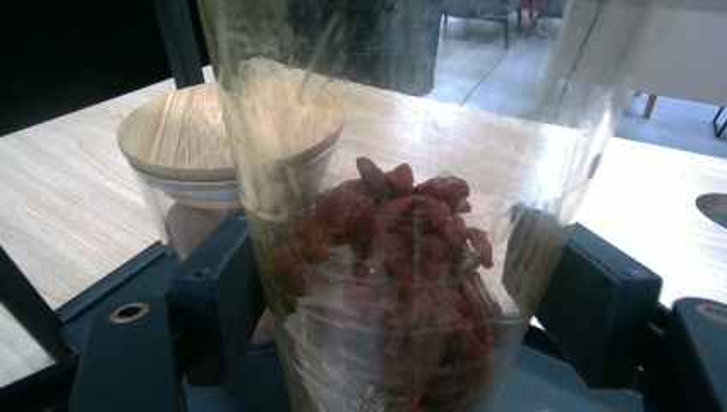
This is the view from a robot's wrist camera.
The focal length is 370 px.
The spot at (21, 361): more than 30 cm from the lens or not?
no

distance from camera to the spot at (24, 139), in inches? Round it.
~12 in

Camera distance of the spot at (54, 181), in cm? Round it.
~27 cm

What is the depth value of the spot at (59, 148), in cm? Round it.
~31 cm

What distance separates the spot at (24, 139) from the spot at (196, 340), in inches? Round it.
~15 in

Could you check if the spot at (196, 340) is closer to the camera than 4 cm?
no

